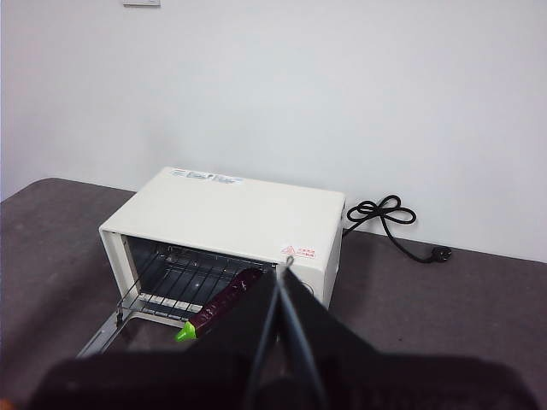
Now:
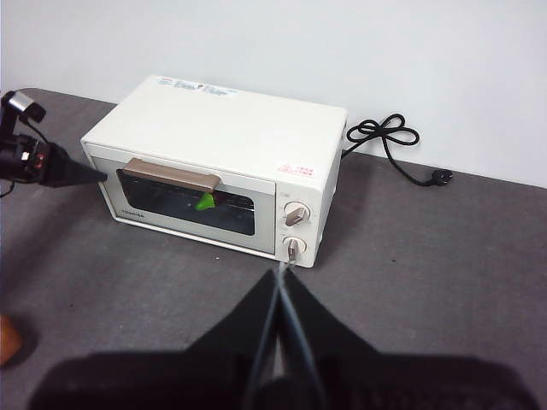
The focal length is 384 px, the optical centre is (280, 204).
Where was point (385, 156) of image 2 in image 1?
[384, 234]
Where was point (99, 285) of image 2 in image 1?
hidden
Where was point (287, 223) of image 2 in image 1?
hidden
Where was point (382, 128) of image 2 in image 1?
[380, 208]
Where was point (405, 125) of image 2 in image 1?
[401, 206]
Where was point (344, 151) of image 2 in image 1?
[345, 230]
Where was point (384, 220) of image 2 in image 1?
[387, 298]
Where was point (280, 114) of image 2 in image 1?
[283, 199]
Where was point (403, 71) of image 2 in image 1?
[395, 157]
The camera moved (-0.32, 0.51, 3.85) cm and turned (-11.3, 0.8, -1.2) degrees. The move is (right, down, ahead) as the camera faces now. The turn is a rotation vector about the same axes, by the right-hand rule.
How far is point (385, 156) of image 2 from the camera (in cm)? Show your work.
Same point in image 1: (384, 234)
Lens distortion: small
Without the rotation = (384, 234) rotated by (11.3, -0.8, 1.2) degrees = (379, 160)
Shift in x = 379 - 385 = -6 px, too small to triangulate
Estimated depth ≈ 88.3 cm
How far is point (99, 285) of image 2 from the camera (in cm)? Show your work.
Same point in image 1: hidden, so can't triangulate
Estimated depth ≈ 61.6 cm
